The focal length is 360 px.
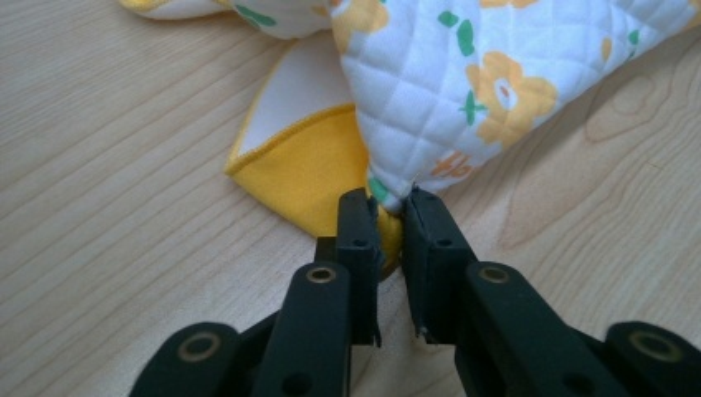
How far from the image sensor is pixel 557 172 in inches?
4.99

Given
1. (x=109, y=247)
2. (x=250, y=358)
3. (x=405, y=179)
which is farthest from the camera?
(x=109, y=247)

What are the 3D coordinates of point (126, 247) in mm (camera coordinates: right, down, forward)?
(-73, 16, 116)

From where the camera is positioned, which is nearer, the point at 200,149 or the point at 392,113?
the point at 392,113

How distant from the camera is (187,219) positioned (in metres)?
0.120

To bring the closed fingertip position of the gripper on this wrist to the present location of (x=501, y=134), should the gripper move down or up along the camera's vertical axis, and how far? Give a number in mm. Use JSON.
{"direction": "up", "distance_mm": 23}

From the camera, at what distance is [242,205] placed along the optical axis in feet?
0.399

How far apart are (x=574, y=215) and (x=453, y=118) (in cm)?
6.8

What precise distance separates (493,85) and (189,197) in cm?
10.1

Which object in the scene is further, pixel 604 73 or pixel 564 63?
pixel 604 73

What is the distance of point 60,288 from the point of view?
0.362 feet

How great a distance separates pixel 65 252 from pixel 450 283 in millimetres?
120

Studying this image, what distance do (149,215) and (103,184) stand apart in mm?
22

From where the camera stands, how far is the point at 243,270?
0.370 ft

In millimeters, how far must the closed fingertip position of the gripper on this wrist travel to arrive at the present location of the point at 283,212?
31

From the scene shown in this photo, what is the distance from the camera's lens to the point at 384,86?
0.263 ft

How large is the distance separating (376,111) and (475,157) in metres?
0.029

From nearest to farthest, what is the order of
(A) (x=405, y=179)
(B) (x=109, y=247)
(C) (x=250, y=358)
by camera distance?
(C) (x=250, y=358) → (A) (x=405, y=179) → (B) (x=109, y=247)

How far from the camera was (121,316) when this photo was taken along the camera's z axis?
0.351ft

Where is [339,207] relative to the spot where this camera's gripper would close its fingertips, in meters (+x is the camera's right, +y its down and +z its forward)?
(-0.012, -0.005, -0.023)

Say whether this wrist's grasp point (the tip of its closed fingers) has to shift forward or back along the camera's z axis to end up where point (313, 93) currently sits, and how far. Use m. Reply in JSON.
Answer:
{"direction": "forward", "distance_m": 0.019}

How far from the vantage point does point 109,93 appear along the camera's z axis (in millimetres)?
141

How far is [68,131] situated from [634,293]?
0.203m

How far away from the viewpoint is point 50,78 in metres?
0.144

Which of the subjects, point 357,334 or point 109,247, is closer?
point 357,334

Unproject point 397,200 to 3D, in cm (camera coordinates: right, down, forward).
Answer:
(1.2, 0.1, 9.3)

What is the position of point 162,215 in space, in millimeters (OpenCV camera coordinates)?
(-63, 6, 120)
